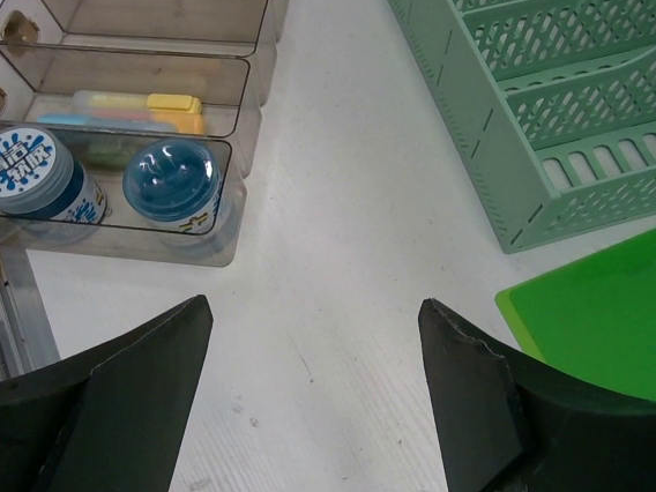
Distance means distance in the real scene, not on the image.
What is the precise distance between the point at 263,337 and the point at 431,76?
273 millimetres

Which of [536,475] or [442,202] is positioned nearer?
[536,475]

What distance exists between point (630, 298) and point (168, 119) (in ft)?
1.307

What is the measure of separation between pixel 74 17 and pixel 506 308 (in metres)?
0.482

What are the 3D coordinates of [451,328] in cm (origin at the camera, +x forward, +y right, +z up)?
(11.5, 3.1, -2.1)

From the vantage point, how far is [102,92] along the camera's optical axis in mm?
421

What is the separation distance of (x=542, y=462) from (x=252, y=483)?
0.272 m

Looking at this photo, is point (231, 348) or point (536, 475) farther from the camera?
point (231, 348)

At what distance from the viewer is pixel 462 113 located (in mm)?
365

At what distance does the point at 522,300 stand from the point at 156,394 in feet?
0.976

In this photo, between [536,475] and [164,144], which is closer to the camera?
[536,475]

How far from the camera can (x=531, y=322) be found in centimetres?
32.9

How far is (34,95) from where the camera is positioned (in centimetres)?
43.2

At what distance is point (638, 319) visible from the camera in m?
0.327

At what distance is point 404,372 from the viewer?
318 millimetres

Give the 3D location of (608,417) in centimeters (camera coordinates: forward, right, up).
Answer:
(4.9, 3.2, -1.9)

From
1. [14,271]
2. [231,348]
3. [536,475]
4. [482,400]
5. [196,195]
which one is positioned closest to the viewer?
[536,475]

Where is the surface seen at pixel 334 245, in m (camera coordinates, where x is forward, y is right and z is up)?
(0.361, 0.005, 0.000)

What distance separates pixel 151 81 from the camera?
1.328 ft

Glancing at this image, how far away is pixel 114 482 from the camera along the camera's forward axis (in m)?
0.085

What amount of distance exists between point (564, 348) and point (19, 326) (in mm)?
411

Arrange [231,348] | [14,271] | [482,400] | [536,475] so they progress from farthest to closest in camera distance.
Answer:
[14,271], [231,348], [482,400], [536,475]

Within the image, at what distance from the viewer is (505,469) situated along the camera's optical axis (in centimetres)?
7.7
